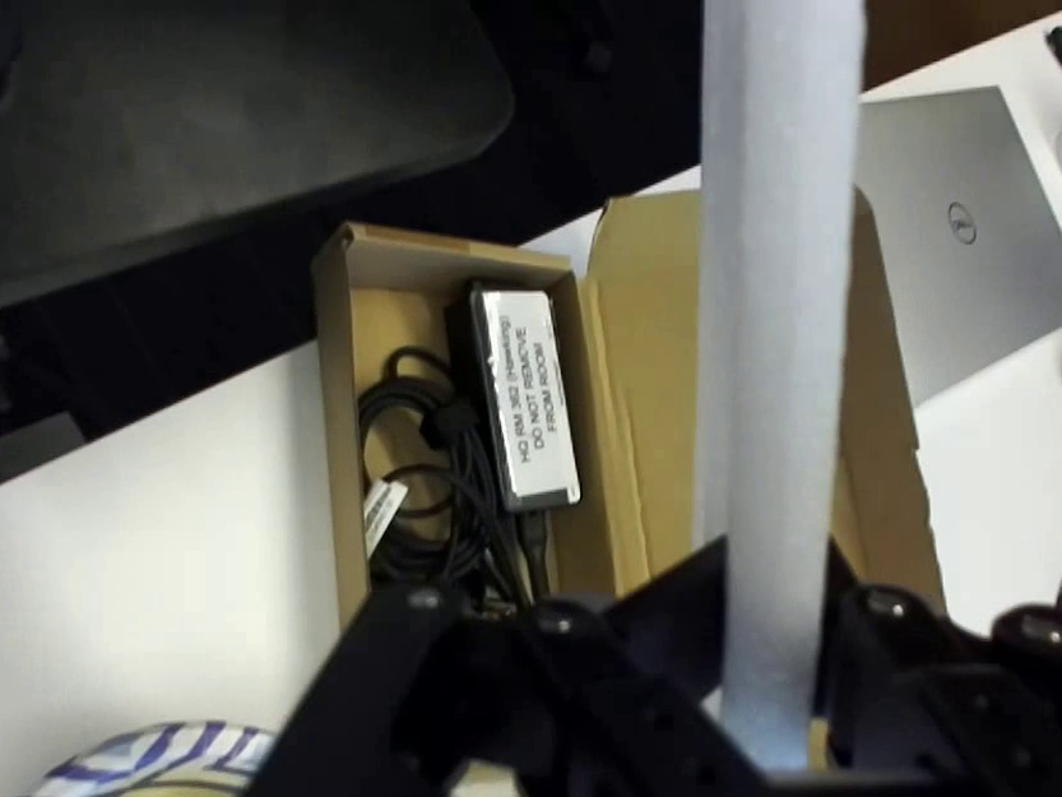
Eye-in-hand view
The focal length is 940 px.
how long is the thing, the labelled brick 0.107 metres
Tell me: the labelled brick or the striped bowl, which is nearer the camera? the striped bowl
